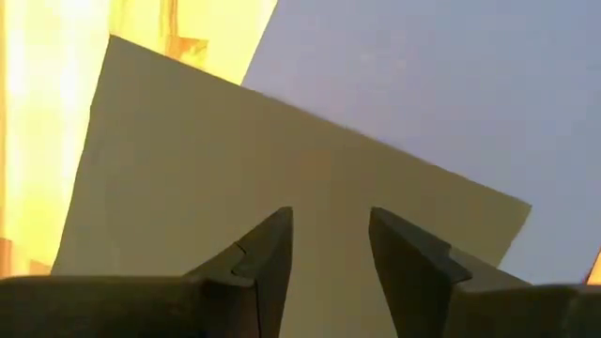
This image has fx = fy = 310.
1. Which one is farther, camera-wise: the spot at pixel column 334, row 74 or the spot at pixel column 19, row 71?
The spot at pixel column 19, row 71
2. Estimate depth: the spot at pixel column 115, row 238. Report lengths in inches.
9.7 inches
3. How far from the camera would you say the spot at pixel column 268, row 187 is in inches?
8.2 inches
